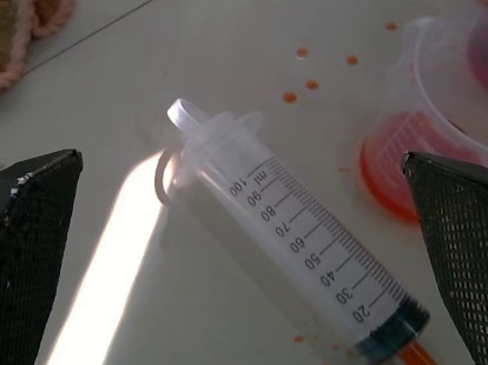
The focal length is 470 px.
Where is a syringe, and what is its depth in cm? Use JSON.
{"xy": [348, 287], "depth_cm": 20.3}
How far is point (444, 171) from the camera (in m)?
0.087
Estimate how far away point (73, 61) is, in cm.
30.6
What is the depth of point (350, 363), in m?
0.216
